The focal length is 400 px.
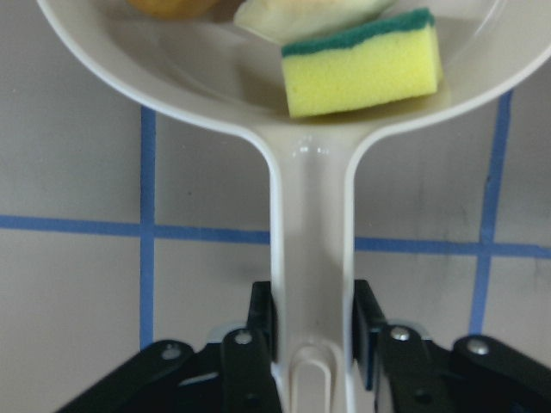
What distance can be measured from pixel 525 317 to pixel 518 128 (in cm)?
13.6

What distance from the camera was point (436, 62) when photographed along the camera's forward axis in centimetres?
16.0

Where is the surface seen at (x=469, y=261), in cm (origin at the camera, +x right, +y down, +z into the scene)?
(13.2, 3.9, 28.5)

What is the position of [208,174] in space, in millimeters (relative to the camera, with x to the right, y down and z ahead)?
(-51, -22, 278)

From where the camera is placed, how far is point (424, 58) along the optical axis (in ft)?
0.476

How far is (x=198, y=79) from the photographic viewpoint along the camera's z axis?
0.186 m

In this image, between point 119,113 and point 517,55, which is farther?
point 119,113

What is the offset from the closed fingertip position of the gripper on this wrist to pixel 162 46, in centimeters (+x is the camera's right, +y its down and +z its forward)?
(-6.6, -11.2, 2.5)

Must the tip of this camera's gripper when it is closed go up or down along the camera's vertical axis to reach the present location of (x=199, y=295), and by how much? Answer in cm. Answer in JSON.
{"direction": "down", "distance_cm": 2.6}

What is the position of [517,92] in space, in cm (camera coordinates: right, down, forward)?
(15.7, -7.6, 26.8)

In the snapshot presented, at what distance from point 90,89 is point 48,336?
0.182 metres

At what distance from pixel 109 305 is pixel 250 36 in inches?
8.44

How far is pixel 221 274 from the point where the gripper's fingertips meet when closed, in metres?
0.140

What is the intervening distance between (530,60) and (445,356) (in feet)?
0.354

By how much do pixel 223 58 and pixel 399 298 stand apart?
0.202 m

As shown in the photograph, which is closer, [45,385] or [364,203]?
[364,203]

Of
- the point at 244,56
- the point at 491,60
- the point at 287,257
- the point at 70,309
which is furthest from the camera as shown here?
the point at 70,309

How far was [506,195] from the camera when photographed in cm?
27.8

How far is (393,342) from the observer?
107 millimetres

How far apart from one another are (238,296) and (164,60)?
17.1 cm

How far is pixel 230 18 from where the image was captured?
0.188m

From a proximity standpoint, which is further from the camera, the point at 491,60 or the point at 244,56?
the point at 244,56

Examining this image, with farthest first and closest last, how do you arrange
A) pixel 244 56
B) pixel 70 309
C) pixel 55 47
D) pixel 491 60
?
pixel 70 309
pixel 55 47
pixel 244 56
pixel 491 60

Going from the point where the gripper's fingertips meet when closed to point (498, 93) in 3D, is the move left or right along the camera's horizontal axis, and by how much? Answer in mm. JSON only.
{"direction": "right", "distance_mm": 64}

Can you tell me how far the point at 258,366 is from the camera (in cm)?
9.0

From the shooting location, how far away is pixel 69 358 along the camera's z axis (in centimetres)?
29.8

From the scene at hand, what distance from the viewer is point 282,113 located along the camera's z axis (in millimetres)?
182
